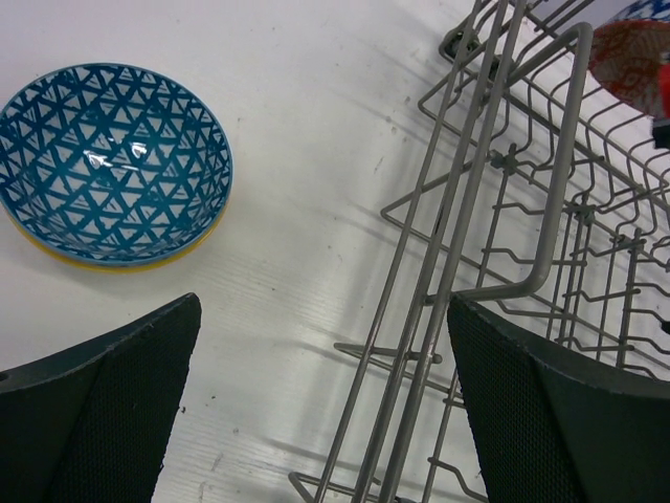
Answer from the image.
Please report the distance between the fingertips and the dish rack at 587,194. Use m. 0.405
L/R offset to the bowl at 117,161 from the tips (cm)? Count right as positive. -13.7
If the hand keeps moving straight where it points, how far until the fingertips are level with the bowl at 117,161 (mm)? 141
